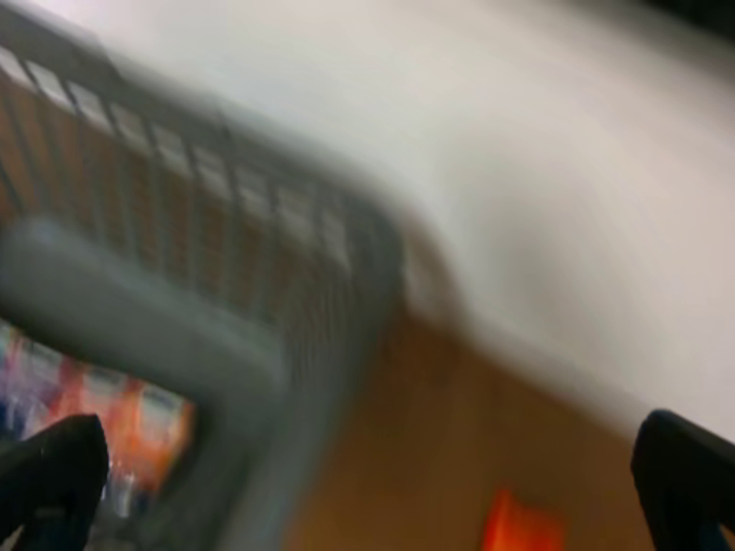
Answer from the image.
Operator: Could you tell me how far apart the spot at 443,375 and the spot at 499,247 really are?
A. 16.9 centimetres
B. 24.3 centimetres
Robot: A
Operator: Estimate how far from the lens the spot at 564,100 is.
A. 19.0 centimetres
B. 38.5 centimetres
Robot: B
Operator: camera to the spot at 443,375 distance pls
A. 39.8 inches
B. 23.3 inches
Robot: B
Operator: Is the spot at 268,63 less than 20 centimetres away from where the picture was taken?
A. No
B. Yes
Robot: A
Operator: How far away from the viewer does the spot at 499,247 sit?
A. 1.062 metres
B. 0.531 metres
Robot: B
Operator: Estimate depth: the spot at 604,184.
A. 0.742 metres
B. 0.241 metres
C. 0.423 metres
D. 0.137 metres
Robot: C
